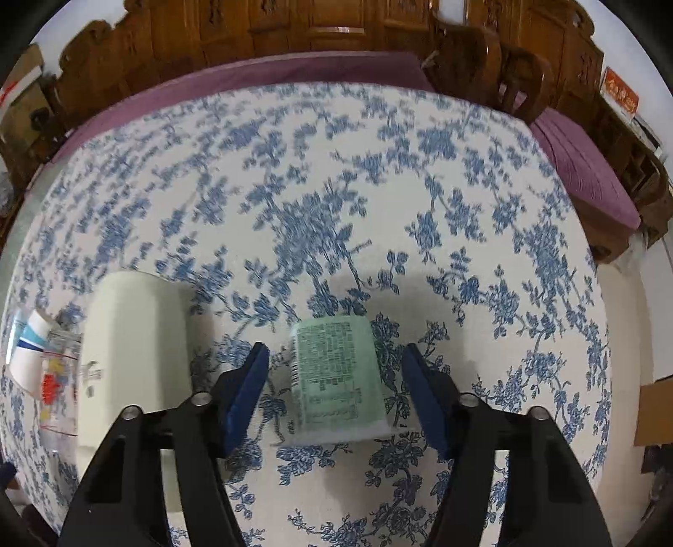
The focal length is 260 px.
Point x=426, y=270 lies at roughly 19 centimeters from the camera.
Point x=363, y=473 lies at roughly 13 centimeters from the camera.
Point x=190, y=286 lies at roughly 18 centimeters from the camera.
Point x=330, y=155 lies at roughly 24 centimeters from the camera.
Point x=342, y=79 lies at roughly 54 centimeters from the camera.
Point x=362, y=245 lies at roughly 19 centimeters from the camera.
